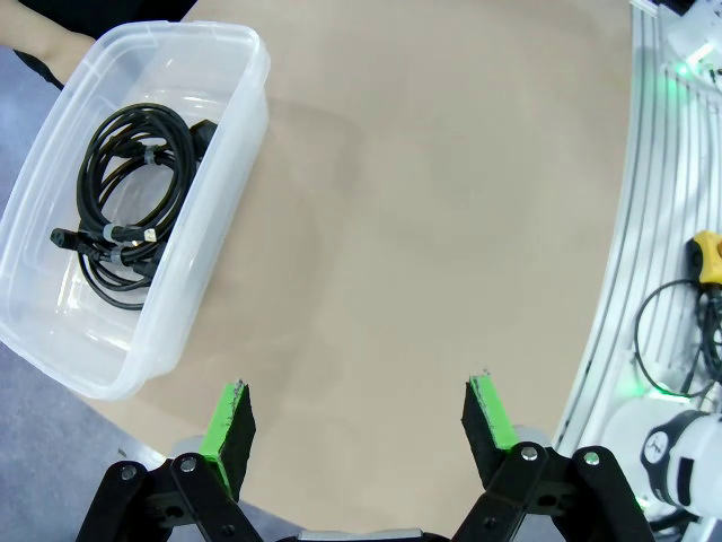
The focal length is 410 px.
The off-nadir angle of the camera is 12 deg.
